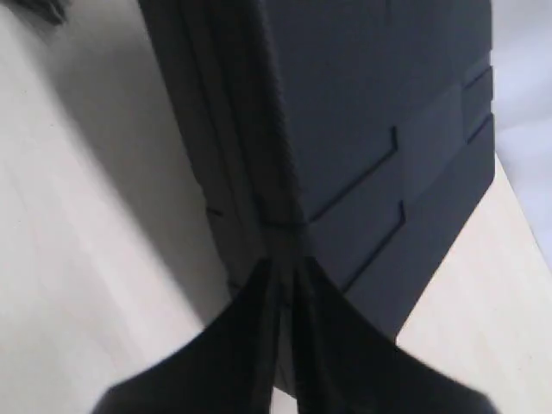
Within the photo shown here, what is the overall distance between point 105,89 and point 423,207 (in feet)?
0.541

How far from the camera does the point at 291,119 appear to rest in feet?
0.424

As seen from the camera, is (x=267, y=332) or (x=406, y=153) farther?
(x=406, y=153)

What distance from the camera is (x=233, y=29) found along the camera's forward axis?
0.394 feet

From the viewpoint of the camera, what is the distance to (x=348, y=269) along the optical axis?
0.528 feet

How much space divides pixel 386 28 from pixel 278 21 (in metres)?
0.065

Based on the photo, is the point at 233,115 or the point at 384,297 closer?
the point at 233,115

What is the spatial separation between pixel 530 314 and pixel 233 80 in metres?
0.520

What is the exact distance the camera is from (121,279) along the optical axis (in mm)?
187

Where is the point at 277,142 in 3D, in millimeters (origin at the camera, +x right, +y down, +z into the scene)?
(1, -14, 129)

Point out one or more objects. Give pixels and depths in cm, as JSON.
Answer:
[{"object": "case", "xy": [371, 103], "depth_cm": 16.4}]

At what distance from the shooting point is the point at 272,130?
0.128 metres

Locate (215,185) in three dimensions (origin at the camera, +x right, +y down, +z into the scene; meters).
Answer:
(-0.022, -0.002, 0.156)

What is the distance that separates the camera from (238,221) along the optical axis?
0.510ft

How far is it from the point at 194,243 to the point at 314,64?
0.389 feet

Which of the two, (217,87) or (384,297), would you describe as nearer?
(217,87)

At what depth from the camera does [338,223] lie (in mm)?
153

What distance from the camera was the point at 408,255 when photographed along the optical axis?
7.96 inches
